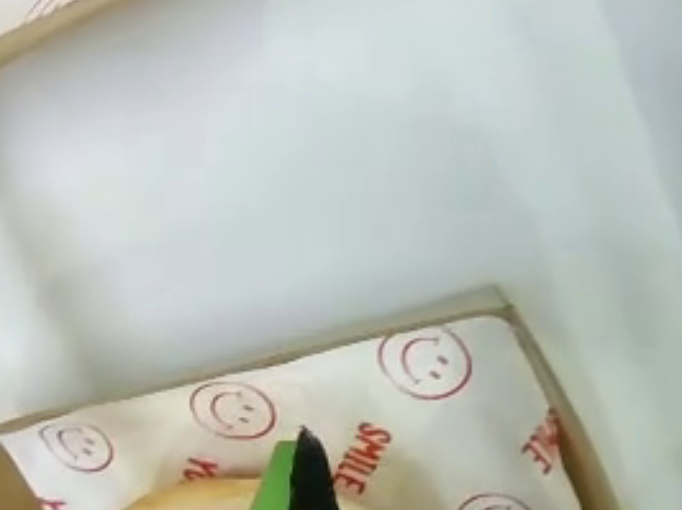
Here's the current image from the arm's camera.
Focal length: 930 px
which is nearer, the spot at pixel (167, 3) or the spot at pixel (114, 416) The spot at pixel (167, 3) is closer to the camera.
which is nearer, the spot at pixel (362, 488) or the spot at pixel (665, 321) The spot at pixel (665, 321) is closer to the camera.
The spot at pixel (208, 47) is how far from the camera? Depth: 16.7 centimetres.
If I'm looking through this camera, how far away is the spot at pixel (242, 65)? Somewhere near 16.7 centimetres.
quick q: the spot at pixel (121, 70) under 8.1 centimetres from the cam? No.
